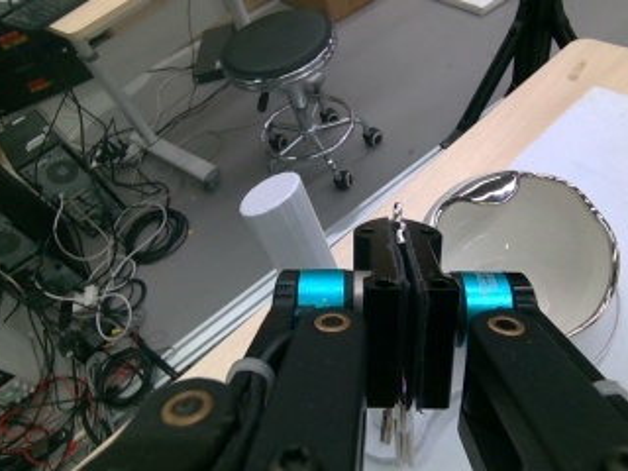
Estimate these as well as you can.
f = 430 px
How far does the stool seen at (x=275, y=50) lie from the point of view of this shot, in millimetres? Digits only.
1105
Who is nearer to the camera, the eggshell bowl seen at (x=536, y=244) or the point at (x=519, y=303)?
point at (x=519, y=303)
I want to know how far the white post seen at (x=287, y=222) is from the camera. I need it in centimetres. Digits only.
12.1
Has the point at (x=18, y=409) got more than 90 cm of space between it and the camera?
Yes
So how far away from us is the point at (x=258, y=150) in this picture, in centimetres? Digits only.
161.4
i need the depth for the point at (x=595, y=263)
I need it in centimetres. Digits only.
27.4
